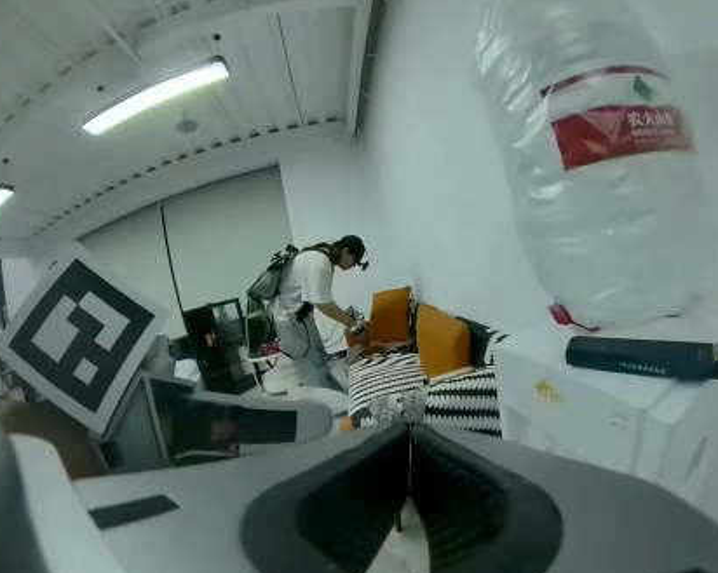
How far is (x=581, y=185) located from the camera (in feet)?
0.656

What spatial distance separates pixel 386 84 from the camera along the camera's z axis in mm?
1691

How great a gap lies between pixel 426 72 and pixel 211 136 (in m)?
2.699

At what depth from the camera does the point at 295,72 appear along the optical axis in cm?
204.2

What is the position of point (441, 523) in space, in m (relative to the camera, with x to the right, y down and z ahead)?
(0.026, 0.089, 0.074)

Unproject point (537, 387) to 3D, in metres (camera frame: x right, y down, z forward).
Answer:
(0.229, 0.135, 0.279)

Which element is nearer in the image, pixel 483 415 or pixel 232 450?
pixel 232 450

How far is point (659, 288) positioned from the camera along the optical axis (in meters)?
0.163

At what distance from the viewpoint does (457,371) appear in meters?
0.960

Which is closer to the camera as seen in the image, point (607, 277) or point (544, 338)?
point (607, 277)

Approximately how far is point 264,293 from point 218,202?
2.217 metres

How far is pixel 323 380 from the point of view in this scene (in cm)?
183.3

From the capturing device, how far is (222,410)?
0.129 metres

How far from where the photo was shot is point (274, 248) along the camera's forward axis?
318.8cm

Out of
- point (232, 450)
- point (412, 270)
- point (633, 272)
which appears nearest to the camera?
point (232, 450)

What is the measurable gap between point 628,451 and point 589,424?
53 millimetres

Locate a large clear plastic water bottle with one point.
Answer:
[612,178]
